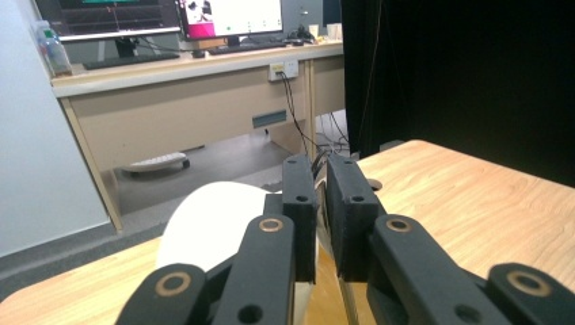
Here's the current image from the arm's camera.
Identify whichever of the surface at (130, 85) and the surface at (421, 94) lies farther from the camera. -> The surface at (421, 94).
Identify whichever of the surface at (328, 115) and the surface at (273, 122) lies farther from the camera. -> The surface at (328, 115).
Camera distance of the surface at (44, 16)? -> Roughly 1.33 metres.
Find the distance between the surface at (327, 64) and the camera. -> Roughly 1.73 metres.
